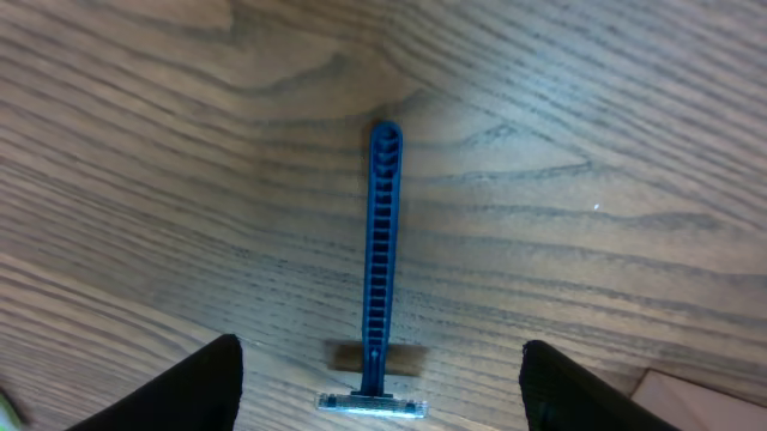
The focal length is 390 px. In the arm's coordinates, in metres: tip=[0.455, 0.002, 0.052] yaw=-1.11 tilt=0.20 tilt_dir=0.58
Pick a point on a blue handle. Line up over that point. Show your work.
Blue handle: pixel (387, 133)
Where the gripper would land: (386, 270)
Error right in the picture ≈ -0.001 m
Error up in the picture ≈ 0.051 m
Picture right, in the arm's axes = (cos(yaw), sin(yaw)) = (cos(-1.11), sin(-1.11)) = (0.445, -0.896)
Picture up, in the arm's axes = (-sin(yaw), cos(yaw)) = (0.896, 0.445)
Move = error right × picture right + error up × picture up = -0.001 × (0.445, -0.896) + 0.051 × (0.896, 0.445) = (0.045, 0.024) m
Target = tip + move = (0.455, 0.002) + (0.045, 0.024) = (0.500, 0.026) m
Length of the move = √(0.045² + 0.024²) = 0.051 m
Lined up to begin with (within 0.02 m)? 0.051 ≥ 0.02, so no
